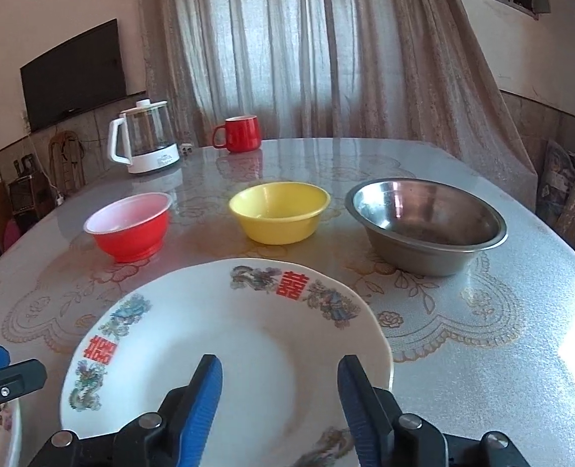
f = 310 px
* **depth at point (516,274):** 27.1 centimetres.
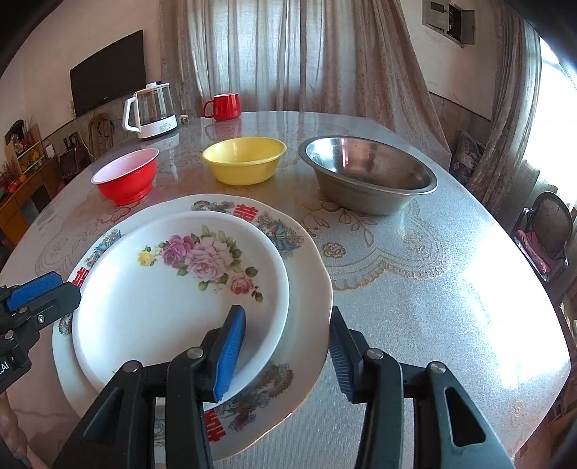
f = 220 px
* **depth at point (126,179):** 22.1 centimetres.
